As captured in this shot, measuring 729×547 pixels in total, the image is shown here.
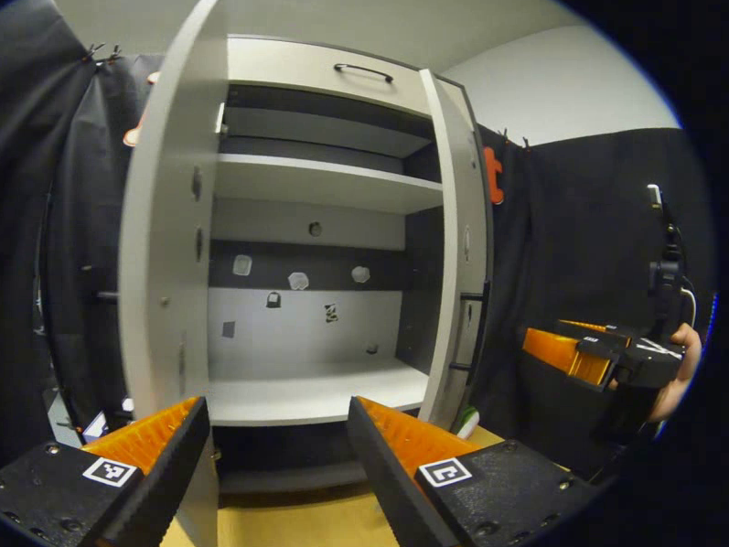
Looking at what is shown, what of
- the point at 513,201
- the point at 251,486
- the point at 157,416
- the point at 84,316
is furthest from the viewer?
the point at 513,201

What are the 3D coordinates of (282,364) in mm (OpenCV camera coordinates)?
(-180, 241, 626)

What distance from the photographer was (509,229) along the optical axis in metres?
1.14

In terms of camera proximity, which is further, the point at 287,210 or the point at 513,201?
the point at 513,201

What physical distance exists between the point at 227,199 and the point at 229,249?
122mm

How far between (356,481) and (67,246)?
0.92 meters

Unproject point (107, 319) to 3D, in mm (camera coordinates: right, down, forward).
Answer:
(-638, 141, 521)

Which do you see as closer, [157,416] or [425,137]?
[157,416]

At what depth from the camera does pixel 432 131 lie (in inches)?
21.83

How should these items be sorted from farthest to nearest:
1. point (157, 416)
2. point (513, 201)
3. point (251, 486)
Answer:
point (513, 201)
point (251, 486)
point (157, 416)

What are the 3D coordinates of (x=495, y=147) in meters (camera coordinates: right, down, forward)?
(0.622, -0.603, 1.099)

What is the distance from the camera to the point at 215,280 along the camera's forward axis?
0.55 m

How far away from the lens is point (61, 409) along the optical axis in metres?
0.40

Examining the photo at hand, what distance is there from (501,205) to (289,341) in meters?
1.03

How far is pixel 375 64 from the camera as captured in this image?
0.43 m

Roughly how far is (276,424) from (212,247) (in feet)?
1.35

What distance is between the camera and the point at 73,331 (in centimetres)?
44.9

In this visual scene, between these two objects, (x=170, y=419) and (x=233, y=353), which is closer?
(x=170, y=419)

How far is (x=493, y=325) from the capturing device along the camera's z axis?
1.12 metres

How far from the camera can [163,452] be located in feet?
0.23

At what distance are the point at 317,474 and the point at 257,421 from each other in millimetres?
244

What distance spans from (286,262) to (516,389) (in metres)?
1.18

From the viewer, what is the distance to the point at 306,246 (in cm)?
63.2
